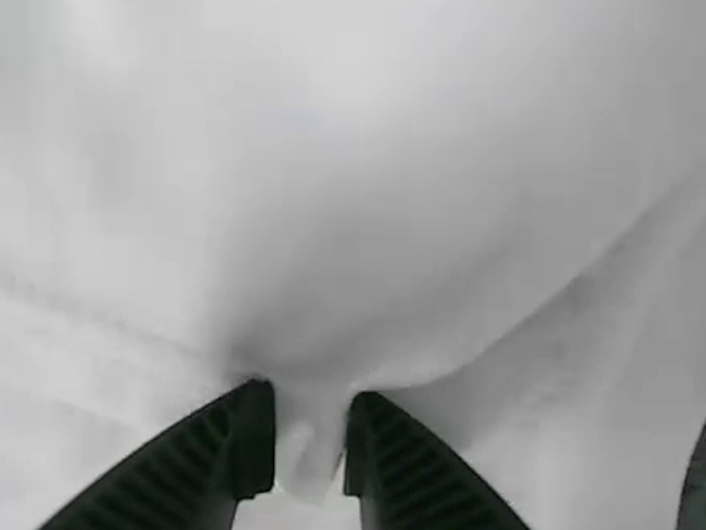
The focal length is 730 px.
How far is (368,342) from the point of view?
0.13 m

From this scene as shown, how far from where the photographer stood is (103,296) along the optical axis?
0.13 m

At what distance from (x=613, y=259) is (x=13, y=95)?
10.3cm

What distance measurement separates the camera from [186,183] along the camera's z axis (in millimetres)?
119

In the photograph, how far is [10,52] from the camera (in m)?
0.11

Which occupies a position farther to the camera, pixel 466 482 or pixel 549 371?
pixel 549 371

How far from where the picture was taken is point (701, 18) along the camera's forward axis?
110 millimetres

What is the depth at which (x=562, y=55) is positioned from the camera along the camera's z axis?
113 millimetres

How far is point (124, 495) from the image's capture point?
0.10 metres

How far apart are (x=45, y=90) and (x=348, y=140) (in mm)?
50

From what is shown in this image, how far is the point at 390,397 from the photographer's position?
0.13 meters

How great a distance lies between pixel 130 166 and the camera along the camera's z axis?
0.12m

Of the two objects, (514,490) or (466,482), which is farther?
(514,490)

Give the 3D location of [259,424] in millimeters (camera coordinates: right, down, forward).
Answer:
(-15, 26, 119)

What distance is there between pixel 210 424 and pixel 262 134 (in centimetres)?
4.7

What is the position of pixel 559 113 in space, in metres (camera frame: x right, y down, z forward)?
(0.032, -0.024, 0.117)

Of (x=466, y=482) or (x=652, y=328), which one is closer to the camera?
(x=466, y=482)

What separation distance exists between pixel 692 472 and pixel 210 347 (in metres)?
0.09

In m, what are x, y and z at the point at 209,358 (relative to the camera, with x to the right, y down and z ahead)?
(-0.026, 0.017, 0.128)

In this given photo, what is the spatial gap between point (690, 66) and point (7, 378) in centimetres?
12.6

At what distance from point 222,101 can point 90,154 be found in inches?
0.97
